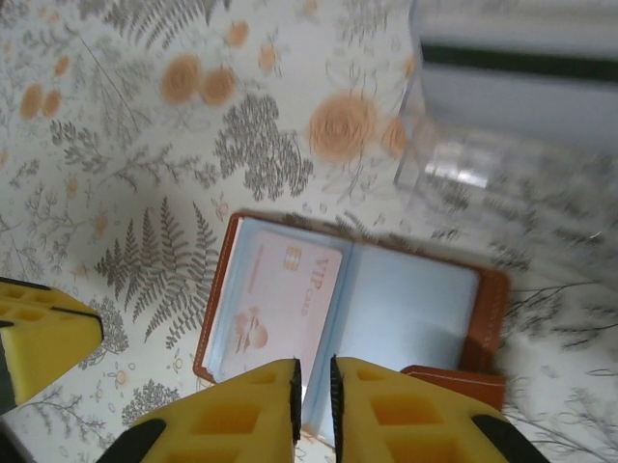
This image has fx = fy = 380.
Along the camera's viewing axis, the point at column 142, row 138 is 0.30 meters out.
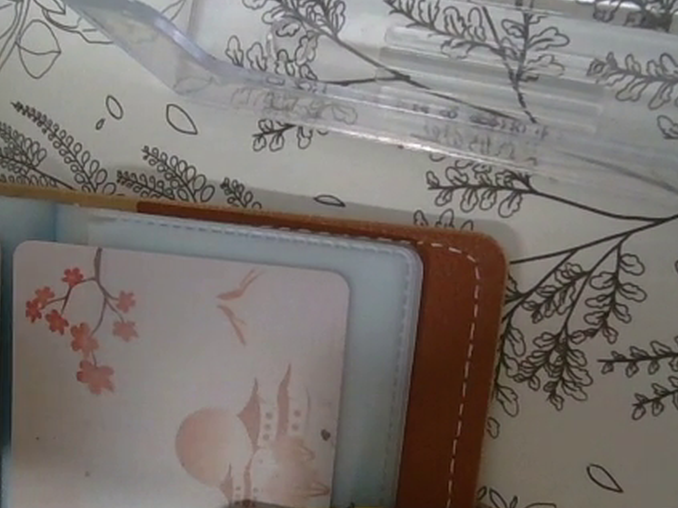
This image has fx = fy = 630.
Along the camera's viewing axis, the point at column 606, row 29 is 0.09 meters out.
